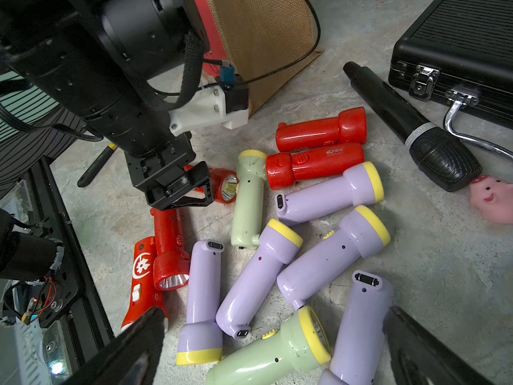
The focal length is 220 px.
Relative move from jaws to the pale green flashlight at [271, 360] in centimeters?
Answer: Right 0.2 centimetres, down 13.3 centimetres, forward 5.7 centimetres
